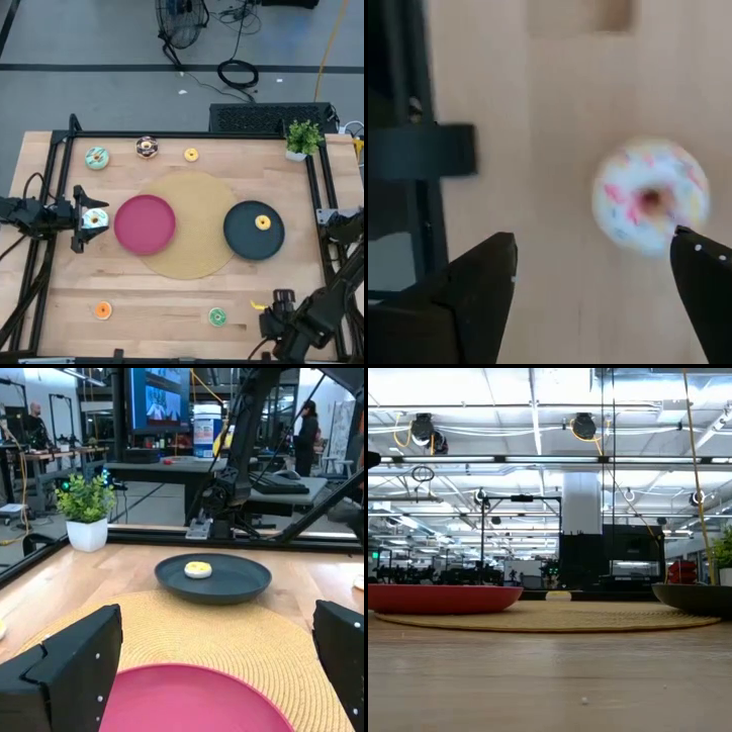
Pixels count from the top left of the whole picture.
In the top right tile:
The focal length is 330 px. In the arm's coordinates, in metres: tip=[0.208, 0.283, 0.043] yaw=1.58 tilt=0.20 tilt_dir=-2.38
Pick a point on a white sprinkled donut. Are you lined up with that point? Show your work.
White sprinkled donut: at (650, 195)
Going straight down, the gripper lands at: (598, 212)
Gap right in the image ≈ 0.021 m
Gap up in the image ≈ 0.007 m
Image right, in the arm's axes = (cos(yaw), sin(yaw)) = (cos(1.58), sin(1.58)) = (-0.009, 1.000)
Image up, in the arm's axes = (-sin(yaw), cos(yaw)) = (-1.000, -0.009)
Move = gap right · image right + gap up · image up = 0.021 · (-0.009, 1.000) + 0.007 · (-1.000, -0.009) = (-0.007, 0.021) m
Target = tip + move = (0.208, 0.283) + (-0.007, 0.021) = (0.201, 0.304) m
Distance to move = √((-0.007)² + 0.021²) = 0.022 m
Lined up (within 0.02 m)? 0.022 ≥ 0.02, so no
